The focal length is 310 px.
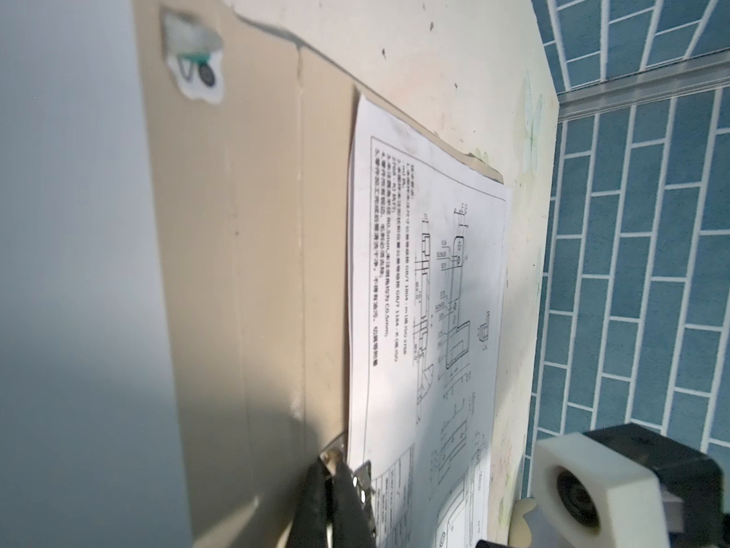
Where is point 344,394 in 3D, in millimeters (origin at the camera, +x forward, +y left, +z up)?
(105, 8, -40)

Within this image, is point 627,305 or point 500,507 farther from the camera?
point 627,305

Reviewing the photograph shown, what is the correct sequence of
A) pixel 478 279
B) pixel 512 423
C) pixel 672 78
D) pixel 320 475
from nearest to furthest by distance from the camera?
pixel 320 475 < pixel 478 279 < pixel 512 423 < pixel 672 78

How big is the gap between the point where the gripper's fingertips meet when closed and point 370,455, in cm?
3.6

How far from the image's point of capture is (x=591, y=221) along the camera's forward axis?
0.58 m

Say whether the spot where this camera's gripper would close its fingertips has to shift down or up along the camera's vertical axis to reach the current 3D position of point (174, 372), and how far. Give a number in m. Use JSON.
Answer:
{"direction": "up", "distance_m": 0.039}

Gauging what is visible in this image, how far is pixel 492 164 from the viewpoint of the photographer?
0.24 metres

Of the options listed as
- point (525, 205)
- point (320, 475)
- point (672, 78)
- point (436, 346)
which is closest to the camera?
point (320, 475)

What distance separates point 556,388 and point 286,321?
67.5 centimetres

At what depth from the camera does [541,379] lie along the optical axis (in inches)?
24.48

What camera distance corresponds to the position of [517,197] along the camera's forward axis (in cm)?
33.3

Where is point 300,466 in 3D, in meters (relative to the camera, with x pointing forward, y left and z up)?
(0.088, 0.020, -0.055)

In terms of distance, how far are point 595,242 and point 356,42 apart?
614 mm

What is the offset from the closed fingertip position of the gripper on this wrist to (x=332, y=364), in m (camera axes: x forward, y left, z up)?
(0.009, -0.001, 0.030)

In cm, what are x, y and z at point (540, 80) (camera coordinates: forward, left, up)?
(38.0, -18.9, 19.6)

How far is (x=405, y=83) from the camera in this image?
5.03 inches

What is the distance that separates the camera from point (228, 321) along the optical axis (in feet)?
0.22

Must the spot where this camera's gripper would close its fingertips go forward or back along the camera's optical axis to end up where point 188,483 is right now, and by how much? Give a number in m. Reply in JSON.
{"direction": "back", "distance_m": 0.029}

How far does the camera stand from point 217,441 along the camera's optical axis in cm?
6.5

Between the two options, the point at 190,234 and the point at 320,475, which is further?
the point at 320,475

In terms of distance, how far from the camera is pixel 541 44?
35.8 centimetres

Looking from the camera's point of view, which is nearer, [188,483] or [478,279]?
[188,483]

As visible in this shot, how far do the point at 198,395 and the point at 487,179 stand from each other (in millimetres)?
229

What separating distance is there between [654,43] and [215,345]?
0.61m

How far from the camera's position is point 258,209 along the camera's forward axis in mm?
72

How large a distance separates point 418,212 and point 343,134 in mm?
54

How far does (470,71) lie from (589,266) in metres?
0.52
